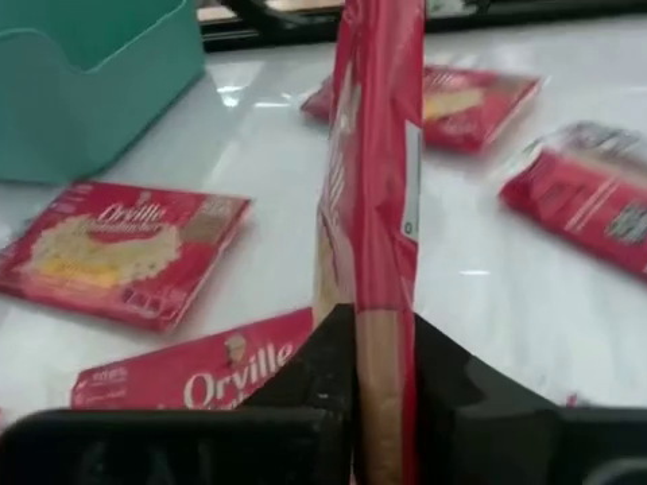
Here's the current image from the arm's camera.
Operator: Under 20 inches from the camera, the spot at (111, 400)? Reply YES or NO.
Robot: YES
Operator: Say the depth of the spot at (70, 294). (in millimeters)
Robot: 250
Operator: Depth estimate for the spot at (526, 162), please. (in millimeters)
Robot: 268
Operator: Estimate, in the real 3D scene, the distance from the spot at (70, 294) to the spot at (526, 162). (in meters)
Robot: 0.28
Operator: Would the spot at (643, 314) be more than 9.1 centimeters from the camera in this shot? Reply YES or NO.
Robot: YES
